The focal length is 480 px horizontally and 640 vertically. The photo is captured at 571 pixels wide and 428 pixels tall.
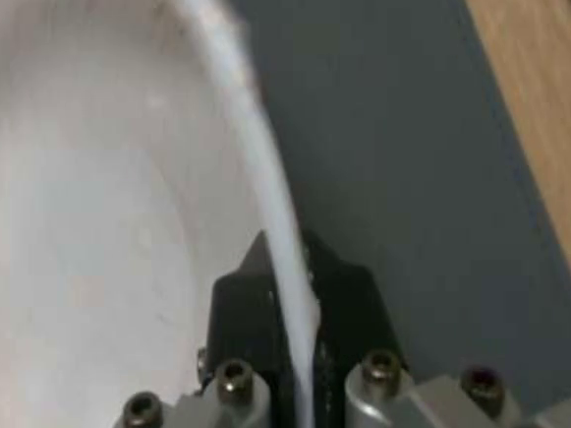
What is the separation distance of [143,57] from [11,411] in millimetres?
128

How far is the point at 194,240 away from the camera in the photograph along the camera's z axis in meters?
0.18

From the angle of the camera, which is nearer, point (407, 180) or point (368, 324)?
point (368, 324)

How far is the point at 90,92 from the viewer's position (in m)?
0.18

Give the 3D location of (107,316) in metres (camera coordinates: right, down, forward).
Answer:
(-0.072, 0.031, 0.188)

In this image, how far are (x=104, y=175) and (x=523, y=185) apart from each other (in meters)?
0.15

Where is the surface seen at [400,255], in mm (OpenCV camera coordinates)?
(41, 11, 175)

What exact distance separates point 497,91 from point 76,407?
7.14 inches

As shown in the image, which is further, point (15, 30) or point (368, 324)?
point (15, 30)

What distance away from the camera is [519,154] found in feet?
0.53

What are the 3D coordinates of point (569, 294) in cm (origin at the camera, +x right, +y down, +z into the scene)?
(9.1, 2.0, 16.1)

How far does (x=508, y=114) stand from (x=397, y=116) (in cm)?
3.5

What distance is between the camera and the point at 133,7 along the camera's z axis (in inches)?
6.67

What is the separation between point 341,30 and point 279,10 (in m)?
0.02

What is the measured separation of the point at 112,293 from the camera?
0.19 m

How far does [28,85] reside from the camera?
0.18 meters

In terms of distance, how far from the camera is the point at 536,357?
0.540ft

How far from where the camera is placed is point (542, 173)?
0.534ft

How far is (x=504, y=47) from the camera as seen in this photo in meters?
0.16
